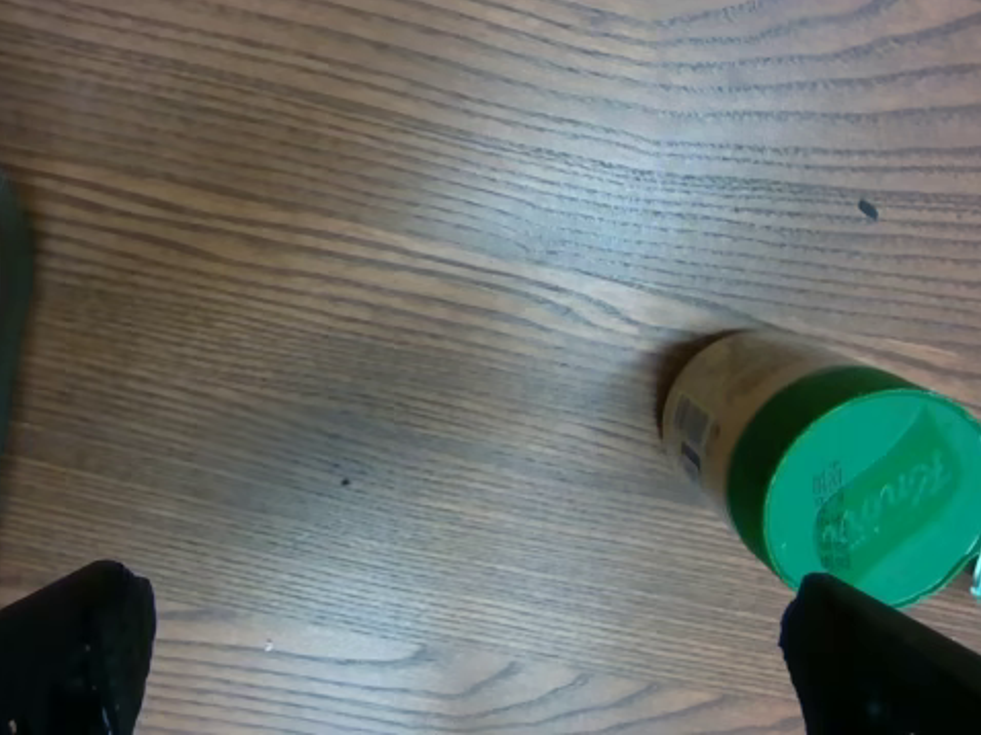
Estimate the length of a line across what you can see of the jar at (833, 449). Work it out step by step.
True size: about 6.4 cm
Endpoints: (784, 580), (865, 365)
Size in the image = sqrt((865 - 784)^2 + (580 - 365)^2) = 230 px
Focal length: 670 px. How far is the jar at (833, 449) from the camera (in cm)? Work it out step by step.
Depth = focal length * true size / size in the image = 670 * 6.4 / 230 = 18.6 cm
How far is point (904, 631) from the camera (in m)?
0.073
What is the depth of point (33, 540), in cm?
25.8
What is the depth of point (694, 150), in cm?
23.6
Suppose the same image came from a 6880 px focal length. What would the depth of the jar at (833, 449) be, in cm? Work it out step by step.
Depth = focal length * true size / size in the image = 6880 * 6.4 / 230 = 191.4 cm
